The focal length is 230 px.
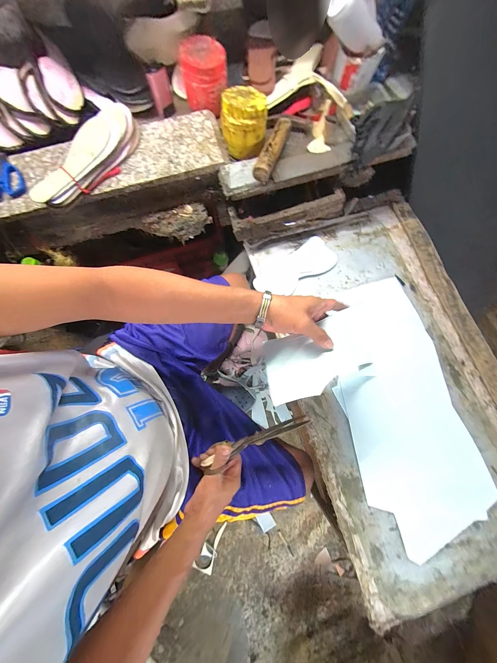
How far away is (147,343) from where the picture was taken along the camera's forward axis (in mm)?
492

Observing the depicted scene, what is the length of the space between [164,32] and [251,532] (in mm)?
1526

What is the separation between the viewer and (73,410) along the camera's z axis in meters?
0.317

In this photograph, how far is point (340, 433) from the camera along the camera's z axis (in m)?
0.544

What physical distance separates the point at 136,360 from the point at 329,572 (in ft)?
3.488

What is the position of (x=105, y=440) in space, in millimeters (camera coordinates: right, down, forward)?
(-190, 145, 317)

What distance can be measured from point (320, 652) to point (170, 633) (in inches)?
20.34

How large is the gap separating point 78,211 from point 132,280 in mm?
354

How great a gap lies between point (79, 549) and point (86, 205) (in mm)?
599

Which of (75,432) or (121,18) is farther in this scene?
(121,18)

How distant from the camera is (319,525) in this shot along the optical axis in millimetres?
896

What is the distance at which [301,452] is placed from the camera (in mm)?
605

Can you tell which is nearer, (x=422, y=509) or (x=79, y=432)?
(x=79, y=432)

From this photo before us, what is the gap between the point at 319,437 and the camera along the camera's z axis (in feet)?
1.773

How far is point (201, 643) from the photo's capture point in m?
0.818

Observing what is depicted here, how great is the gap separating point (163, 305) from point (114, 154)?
407 millimetres

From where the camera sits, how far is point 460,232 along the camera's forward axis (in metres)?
0.895

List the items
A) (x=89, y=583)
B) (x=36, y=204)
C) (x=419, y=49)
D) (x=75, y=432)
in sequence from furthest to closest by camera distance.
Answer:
(x=419, y=49), (x=36, y=204), (x=75, y=432), (x=89, y=583)

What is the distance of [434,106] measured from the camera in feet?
2.080

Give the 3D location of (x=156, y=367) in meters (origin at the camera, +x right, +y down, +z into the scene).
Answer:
(-0.193, 0.076, 0.495)

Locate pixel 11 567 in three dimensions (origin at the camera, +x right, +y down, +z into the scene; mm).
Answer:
(-186, 185, 190)

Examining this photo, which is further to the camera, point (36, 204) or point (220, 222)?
point (220, 222)

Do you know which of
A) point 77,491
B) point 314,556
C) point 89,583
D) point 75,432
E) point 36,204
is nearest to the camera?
point 89,583
